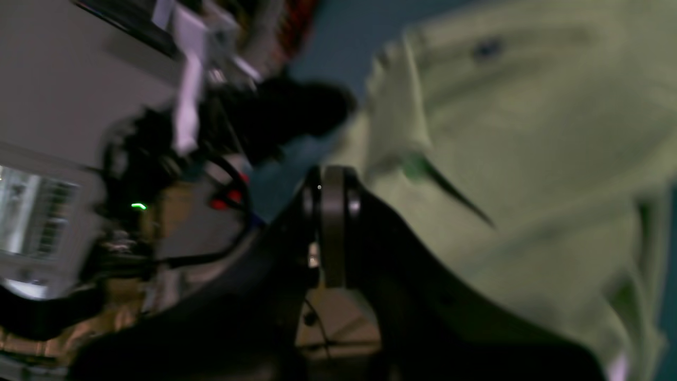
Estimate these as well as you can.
[INFO] point [30, 186] distance from lens: 4.2 ft
[INFO] distance from camera to point [18, 172]: 4.1 ft
[INFO] lens-to-point [92, 79] distance: 4.0 ft
[INFO] point [3, 70] camera depth: 3.6 ft
[INFO] range to point [33, 66]: 3.7 ft
[INFO] measured distance point [296, 174] to point [3, 70]: 5.0 ft
[INFO] range to point [296, 174]: 1.2 ft
